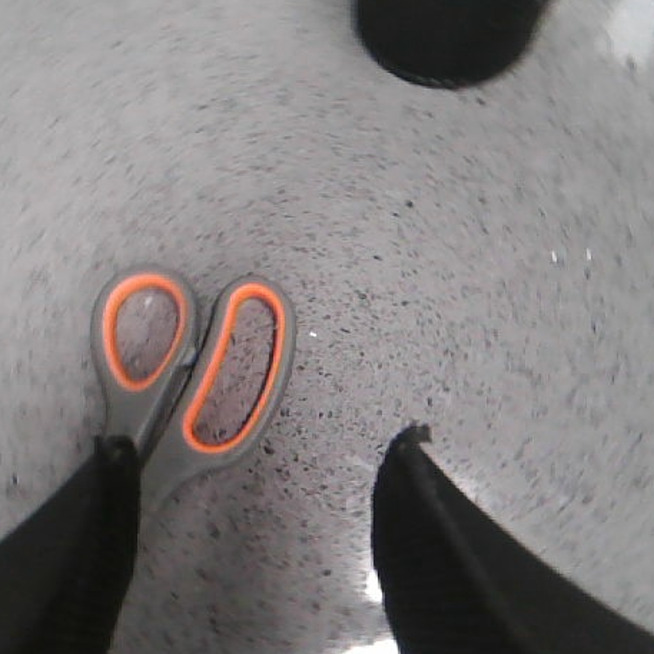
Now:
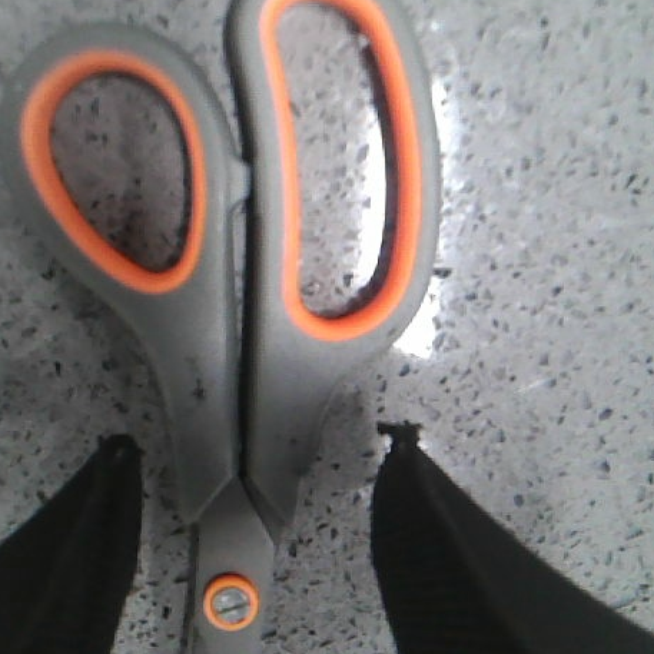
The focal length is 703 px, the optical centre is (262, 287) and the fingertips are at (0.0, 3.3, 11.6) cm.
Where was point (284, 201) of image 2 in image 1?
[206, 373]
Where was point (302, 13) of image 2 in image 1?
[255, 303]
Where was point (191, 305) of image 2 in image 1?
[139, 401]
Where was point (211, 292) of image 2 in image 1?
[152, 399]
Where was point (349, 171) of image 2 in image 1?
[246, 380]
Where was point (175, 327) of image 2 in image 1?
[127, 409]
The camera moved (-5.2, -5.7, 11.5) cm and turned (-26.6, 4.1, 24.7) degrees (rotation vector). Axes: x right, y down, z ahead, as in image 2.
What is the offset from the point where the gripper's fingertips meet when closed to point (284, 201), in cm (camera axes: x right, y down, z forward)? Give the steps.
Match in image 1: (206, 373)
Lens distortion: small
Without the rotation = (206, 373) rotated by (26.6, -4.1, -24.7) degrees = (123, 75)
Shift in x = 123 - 284 = -161 px
Pixels from centre = 123 - 262 = -139 px
Depth = (focal length × move right - pixels from centre × move ahead) / shift = (703 × (-5.2) - (-139) × 11.5) / (-161) = (-3655.6 - (-1598.5)) / (-161) = -2057.1 / (-161) = 12.8 cm
Right of the camera = (x - centre x) × depth / focal length = (284 - 262) × 12.8 / 703 = 0.4 cm
Down from the camera = (y - centre y) × depth / focal length = (201 - 287) × 12.8 / 703 = -1.6 cm
Offset = (right, down, depth) - fingertips = (0.4, -1.6, 12.8) - (0.0, 3.3, 11.6) = (0.4, -4.9, 1.2) cm
Between the fingers? no
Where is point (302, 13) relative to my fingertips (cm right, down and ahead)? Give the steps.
Match in image 1: (255, 303)
Lens distortion: small
Without the rotation = (255, 303) rotated by (26.6, -4.1, -24.7) degrees = (135, -21)
Shift in x = 135 - 302 = -167 px
Pixels from centre = 135 - 262 = -127 px
Depth = (focal length × move right - pixels from centre × move ahead) / shift = (703 × (-5.2) - (-127) × 11.5) / (-167) = (-3655.6 - (-1460.5)) / (-167) = -2195.1 / (-167) = 13.1 cm
Right of the camera = (x - centre x) × depth / focal length = (302 - 262) × 13.1 / 703 = 0.7 cm
Down from the camera = (y - centre y) × depth / focal length = (13 - 287) × 13.1 / 703 = -5.1 cm
Offset = (right, down, depth) - fingertips = (0.7, -5.1, 13.1) - (0.0, 3.3, 11.6) = (0.7, -8.4, 1.5) cm
Between the fingers? no
